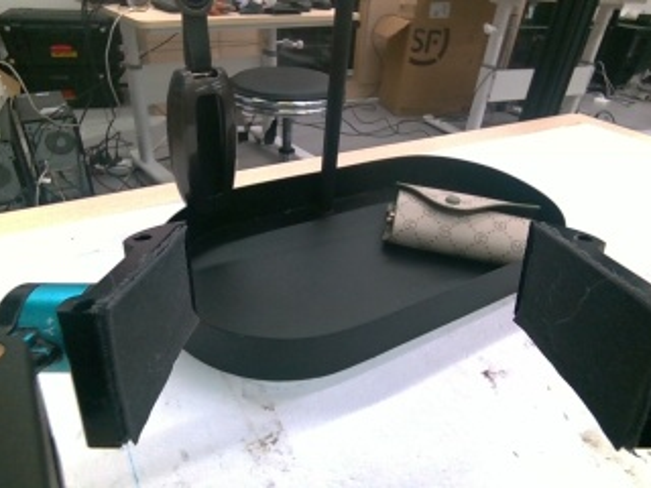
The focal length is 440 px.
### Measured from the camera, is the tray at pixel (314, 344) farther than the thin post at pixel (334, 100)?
no

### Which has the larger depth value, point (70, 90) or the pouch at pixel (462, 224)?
Point (70, 90) is the farther one.

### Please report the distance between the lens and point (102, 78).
Roughly 239.4 centimeters.

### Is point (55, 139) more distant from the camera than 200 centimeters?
no

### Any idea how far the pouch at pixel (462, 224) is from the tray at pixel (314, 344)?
That's roughly 15.8 centimeters.

